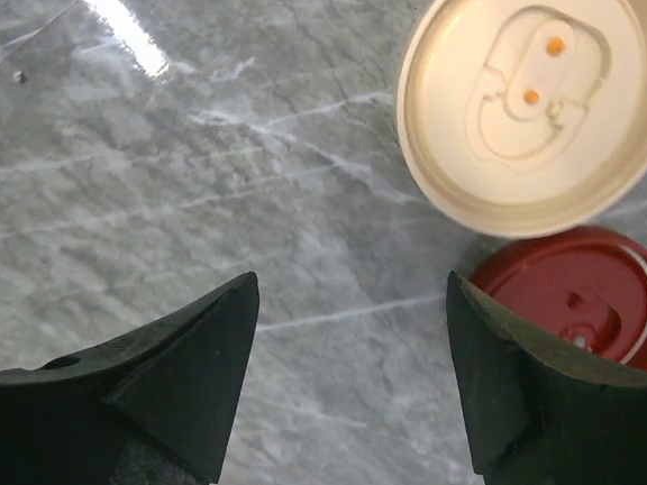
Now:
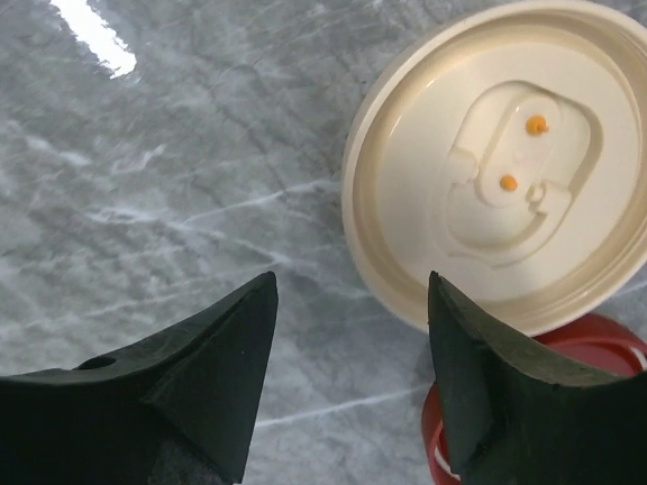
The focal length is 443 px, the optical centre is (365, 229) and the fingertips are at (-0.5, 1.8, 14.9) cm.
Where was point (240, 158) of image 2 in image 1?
[313, 71]
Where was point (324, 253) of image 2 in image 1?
[376, 158]
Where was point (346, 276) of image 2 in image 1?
[393, 181]
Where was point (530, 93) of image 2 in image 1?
[549, 18]
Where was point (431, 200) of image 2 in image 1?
[467, 112]
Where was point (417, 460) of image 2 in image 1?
[445, 367]
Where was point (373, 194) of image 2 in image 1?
[420, 108]
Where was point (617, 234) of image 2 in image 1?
[624, 147]
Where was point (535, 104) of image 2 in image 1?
[553, 28]
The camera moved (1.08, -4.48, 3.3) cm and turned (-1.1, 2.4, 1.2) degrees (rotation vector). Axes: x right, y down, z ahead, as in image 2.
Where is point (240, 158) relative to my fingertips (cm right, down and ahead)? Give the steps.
In image 1: (313, 71)
Lens distortion: small
Corrected for the turn = (313, 71) rotated by (1.1, -2.4, -1.2) degrees = (290, 62)
Shift in y = 62 - 158 = -96 px
Pixels from centre = 62 - 229 = -167 px
Depth = (focal length · move down - pixels from centre · move ahead) / shift = (443 · (-4.48) - (-167) · 3.3) / (-96) = (-1984.64 - (-551.1)) / (-96) = -1433.54 / (-96) = 14.9 cm
Right of the camera = (x - centre x) · depth / focal length = (240 - 365) · 14.9 / 443 = -4.2 cm
Down from the camera = (y - centre y) · depth / focal length = (158 - 229) · 14.9 / 443 = -2.4 cm
Offset = (right, down, depth) - fingertips = (-4.2, -2.4, 14.9) - (-0.5, 1.8, 14.9) = (-3.7, -4.2, 0.0) cm
Between the fingers? no
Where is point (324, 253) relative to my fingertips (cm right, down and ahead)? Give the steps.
In image 1: (376, 158)
Lens distortion: small
Corrected for the turn = (376, 158) rotated by (1.1, -2.4, -1.2) degrees = (356, 149)
Shift in y = 149 - 253 = -104 px
Pixels from centre = 149 - 229 = -80 px
Depth = (focal length · move down - pixels from centre · move ahead) / shift = (443 · (-4.48) - (-80) · 3.3) / (-104) = (-1984.64 - (-264)) / (-104) = -1720.64 / (-104) = 16.5 cm
Right of the camera = (x - centre x) · depth / focal length = (324 - 365) · 16.5 / 443 = -1.5 cm
Down from the camera = (y - centre y) · depth / focal length = (253 - 229) · 16.5 / 443 = 0.9 cm
Offset = (right, down, depth) - fingertips = (-1.5, 0.9, 16.5) - (-0.5, 1.8, 14.9) = (-1.0, -0.9, 1.6) cm
Between the fingers? no
